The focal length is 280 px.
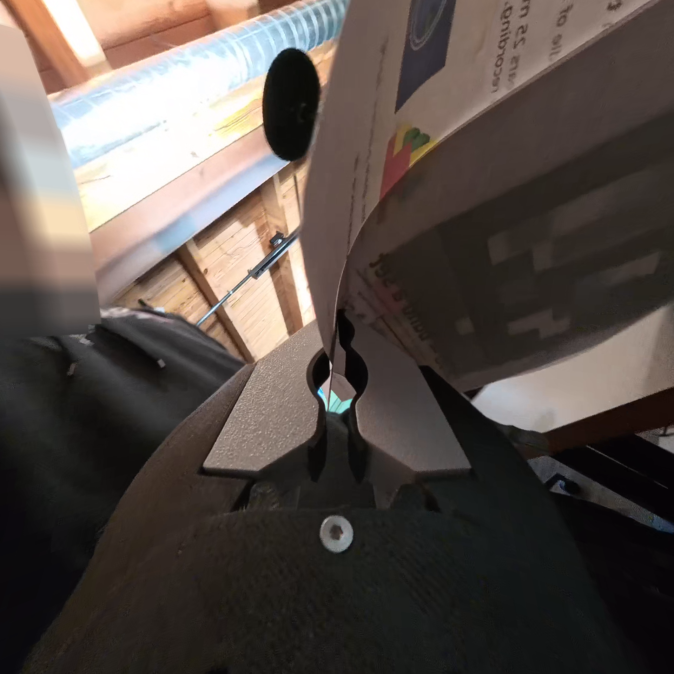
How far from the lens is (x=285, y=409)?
0.078m

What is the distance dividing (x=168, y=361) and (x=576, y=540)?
35.70 inches

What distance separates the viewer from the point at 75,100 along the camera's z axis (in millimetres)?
1248

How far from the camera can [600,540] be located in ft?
2.038

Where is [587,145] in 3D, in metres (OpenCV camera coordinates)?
(0.072, -0.055, 0.082)

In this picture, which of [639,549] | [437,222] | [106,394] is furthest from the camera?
[639,549]

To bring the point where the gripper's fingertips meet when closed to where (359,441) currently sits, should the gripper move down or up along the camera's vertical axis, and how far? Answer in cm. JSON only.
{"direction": "down", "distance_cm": 4.1}

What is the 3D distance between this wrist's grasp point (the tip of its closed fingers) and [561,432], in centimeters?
31.3

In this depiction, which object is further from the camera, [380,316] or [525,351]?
[525,351]

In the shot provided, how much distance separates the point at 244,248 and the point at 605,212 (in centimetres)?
390.5

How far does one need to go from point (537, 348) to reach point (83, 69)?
2.441m

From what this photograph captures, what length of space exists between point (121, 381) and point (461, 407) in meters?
0.360

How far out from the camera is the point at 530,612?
4.1cm

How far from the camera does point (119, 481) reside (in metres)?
0.246

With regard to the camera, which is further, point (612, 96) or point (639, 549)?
point (639, 549)

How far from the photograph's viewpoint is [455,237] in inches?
4.29

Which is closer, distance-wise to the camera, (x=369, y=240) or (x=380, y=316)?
(x=369, y=240)

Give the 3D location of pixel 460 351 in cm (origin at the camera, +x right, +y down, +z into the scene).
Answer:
(7.0, 0.8, 16.0)

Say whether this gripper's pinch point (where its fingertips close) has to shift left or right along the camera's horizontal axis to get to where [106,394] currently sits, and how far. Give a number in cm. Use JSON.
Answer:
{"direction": "left", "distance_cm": 24.0}

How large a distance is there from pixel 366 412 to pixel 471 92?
0.087 meters

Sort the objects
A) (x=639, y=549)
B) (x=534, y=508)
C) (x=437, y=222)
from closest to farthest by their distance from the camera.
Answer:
(x=534, y=508) → (x=437, y=222) → (x=639, y=549)

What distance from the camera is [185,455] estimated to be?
67 mm

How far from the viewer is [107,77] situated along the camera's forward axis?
4.393 feet

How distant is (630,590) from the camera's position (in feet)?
1.878

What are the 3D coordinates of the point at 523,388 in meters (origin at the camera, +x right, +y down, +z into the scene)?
(0.298, 0.082, 0.451)

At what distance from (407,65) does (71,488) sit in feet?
1.149

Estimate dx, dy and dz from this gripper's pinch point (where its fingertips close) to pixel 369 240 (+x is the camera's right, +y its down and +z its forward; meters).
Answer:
(0.012, -0.023, -0.045)
